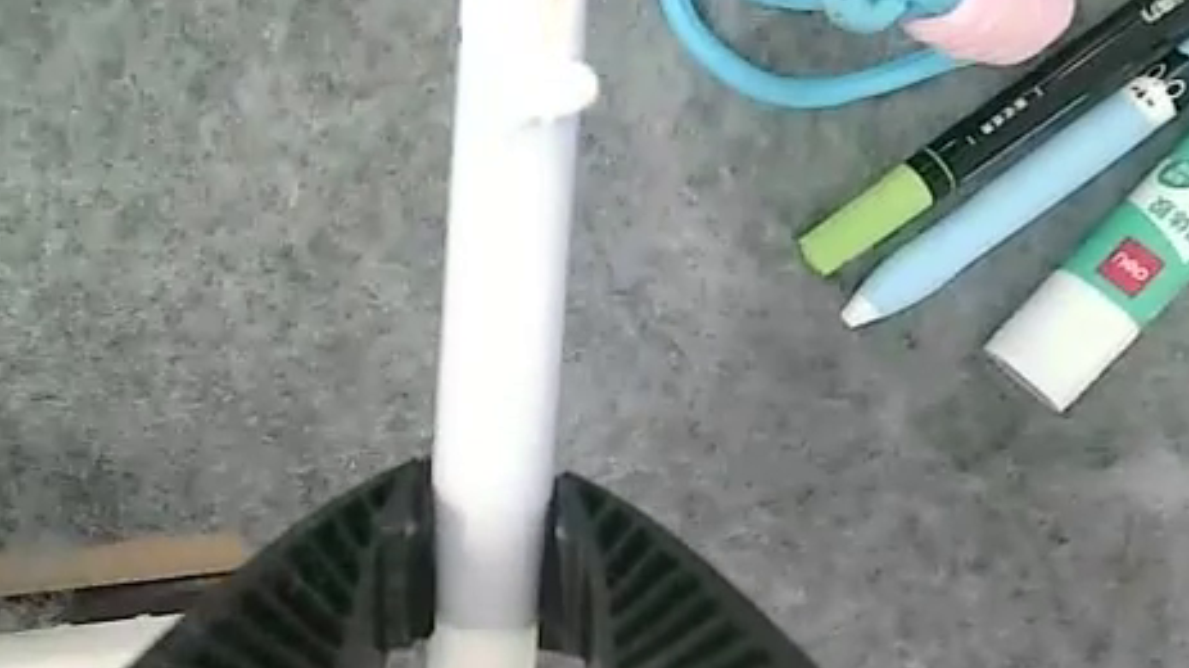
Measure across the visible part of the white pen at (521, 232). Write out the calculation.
Physical span ≈ 1.2 cm
Endpoints: (447, 228), (568, 235)
Span in the image = √((568 − 447)² + (235 − 228)²) = 121 px
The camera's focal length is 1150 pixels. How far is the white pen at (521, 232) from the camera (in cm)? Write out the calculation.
Distance from the camera = focal length × physical span ÷ span in the image = 1150 × 1.2 ÷ 121 = 11.4 cm
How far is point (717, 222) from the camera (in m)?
0.227
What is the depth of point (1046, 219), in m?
0.235
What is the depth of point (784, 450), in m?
0.239
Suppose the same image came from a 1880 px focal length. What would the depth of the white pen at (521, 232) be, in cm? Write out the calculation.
Distance from the camera = focal length × physical span ÷ span in the image = 1880 × 1.2 ÷ 121 = 18.6 cm
